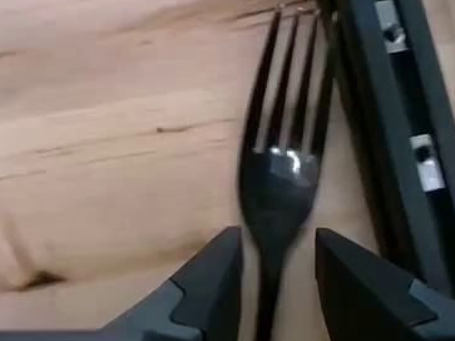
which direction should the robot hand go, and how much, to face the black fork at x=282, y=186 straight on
Left: 0 mm, up: 13 mm.
